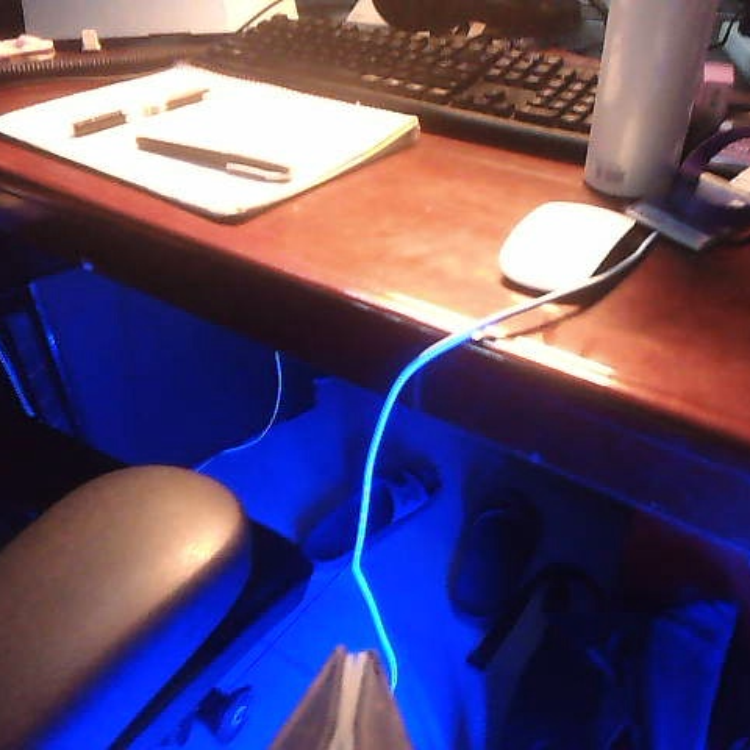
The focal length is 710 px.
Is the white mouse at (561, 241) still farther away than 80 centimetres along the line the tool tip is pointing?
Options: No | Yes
No
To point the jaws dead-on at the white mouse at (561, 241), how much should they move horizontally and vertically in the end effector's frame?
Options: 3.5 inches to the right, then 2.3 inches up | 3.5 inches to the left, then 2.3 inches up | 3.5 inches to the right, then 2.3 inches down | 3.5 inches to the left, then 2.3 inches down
3.5 inches to the right, then 2.3 inches down
